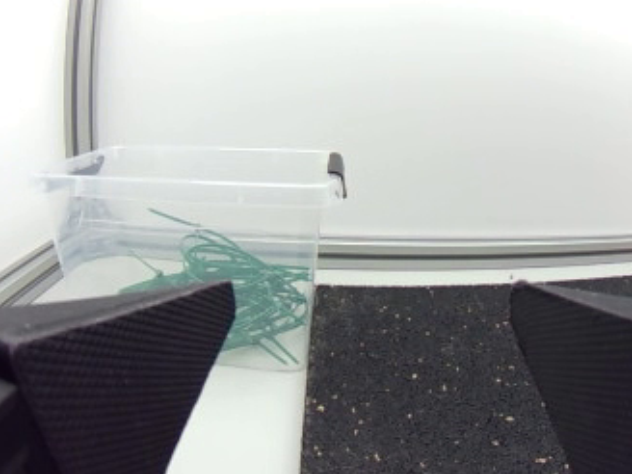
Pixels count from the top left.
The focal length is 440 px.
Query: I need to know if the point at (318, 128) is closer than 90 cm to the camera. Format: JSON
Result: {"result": true}
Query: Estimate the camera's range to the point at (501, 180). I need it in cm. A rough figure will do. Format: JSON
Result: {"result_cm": 61}
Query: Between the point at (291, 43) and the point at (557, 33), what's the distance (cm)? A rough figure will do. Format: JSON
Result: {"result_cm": 40}
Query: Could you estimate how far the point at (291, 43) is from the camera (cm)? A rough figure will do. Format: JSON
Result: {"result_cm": 56}
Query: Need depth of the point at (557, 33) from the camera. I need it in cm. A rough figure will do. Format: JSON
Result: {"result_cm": 53}
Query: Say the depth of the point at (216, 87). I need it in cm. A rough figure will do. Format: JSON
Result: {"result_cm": 58}
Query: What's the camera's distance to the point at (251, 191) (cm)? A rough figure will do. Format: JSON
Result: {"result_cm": 31}
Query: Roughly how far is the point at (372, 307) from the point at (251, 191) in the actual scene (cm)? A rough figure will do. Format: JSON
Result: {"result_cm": 23}
